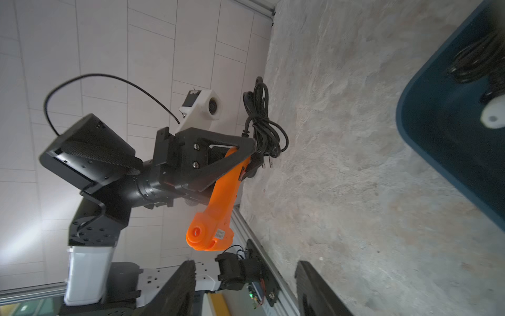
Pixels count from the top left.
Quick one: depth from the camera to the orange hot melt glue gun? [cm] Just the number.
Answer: 17.7
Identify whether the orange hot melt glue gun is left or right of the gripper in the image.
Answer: left
